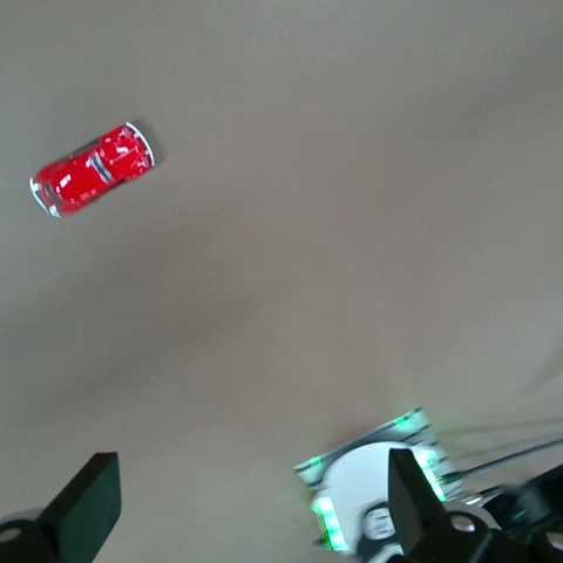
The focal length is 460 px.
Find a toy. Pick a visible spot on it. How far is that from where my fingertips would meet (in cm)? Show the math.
Where the fingertips would meet: pixel (256, 458), depth ≈ 16.4 cm
Toy: pixel (119, 157), depth ≈ 40.6 cm
Ahead = object depth − fingertip depth = 40.6 − 16.4 = 24.2 cm
Right of the fingertips ≈ -13.8 cm
Down from the fingertips ≈ -17.8 cm
Straight-line distance = √(ahead² + right² + down²) = √(24.2² + (-13.8)² + (-17.8)²) = 33.1 cm
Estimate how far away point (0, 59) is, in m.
0.381
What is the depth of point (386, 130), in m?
0.452
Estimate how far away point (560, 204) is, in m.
0.517
